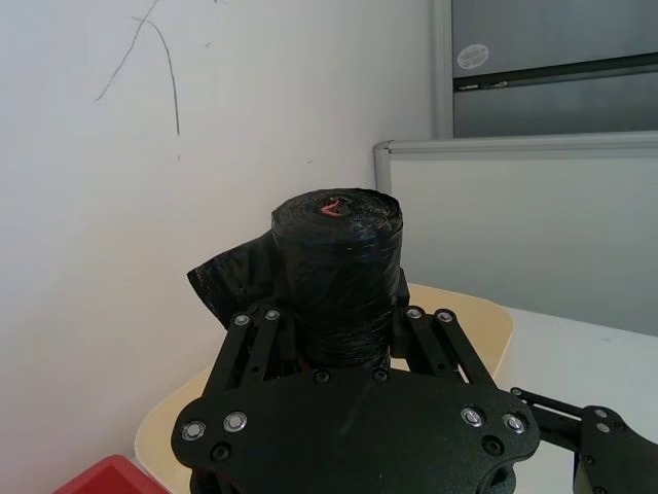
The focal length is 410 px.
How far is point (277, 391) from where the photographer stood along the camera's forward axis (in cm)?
11.4

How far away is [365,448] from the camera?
98mm

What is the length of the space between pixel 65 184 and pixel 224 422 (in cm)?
30.8

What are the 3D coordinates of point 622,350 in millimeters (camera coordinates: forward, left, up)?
(501, -365, -137)

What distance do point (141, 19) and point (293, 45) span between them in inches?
8.34

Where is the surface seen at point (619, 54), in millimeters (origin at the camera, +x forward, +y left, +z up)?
(745, -536, 347)

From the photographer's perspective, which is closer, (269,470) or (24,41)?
(269,470)

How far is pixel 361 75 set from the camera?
65.7 centimetres

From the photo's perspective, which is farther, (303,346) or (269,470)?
(303,346)

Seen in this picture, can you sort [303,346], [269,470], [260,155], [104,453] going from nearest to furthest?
1. [269,470]
2. [303,346]
3. [104,453]
4. [260,155]

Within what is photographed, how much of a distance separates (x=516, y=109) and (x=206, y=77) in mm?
700

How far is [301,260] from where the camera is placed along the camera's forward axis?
0.14 m

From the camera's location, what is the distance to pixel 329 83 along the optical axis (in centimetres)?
59.3

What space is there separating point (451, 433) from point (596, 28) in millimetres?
911

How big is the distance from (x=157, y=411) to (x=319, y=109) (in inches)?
16.93

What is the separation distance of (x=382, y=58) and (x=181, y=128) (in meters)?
0.44

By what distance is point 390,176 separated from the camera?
2.400ft

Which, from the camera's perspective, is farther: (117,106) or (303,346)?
(117,106)

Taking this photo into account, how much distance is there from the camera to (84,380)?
39.0 cm

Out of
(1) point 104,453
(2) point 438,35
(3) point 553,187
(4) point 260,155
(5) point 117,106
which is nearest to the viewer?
(5) point 117,106

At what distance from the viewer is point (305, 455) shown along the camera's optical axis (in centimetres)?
9.6

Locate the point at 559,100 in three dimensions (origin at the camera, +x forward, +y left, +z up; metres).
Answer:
(0.818, -0.467, 0.286)

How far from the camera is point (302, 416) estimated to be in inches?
4.19
